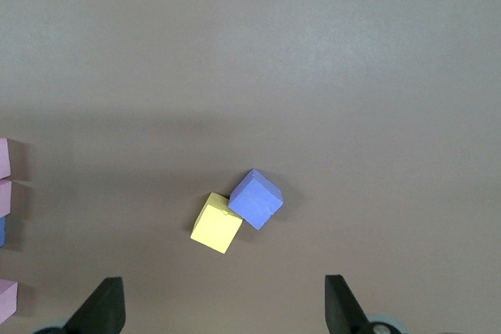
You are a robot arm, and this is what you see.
Looking down from my wrist, is the yellow block seen at 216,225 off to my left? Write 1 for yes and 0 for no.
1

Relative to the gripper, how far over to the left or right is the purple block seen at 256,199, in centimeters? Digits only. Count right as positive.
+2.7

How far ahead of your fingertips is the purple block seen at 256,199, counting only the way the gripper faces, in centimeters? Digits only.
33.6

Robot self-check: advance 44 centimetres in gripper direction; still short of the yellow block seen at 216,225? Write 1 for yes and 0 for no.
0

